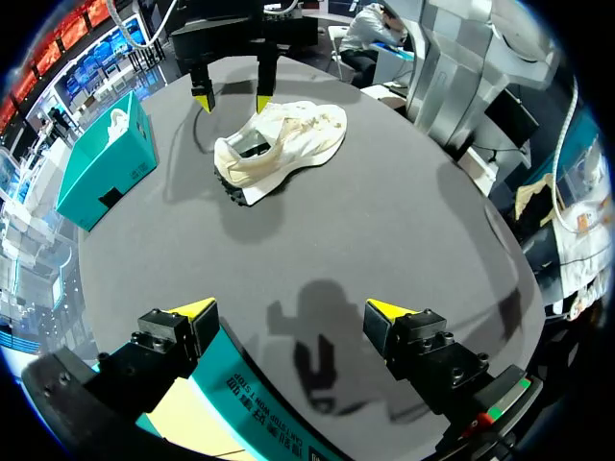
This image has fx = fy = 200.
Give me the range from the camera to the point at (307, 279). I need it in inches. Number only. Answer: 11.6
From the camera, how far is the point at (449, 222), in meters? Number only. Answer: 0.323
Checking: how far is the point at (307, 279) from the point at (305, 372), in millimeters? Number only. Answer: 142
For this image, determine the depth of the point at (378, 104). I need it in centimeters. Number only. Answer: 46.5
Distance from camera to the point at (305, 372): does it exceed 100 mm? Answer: Yes
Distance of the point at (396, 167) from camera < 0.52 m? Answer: Yes
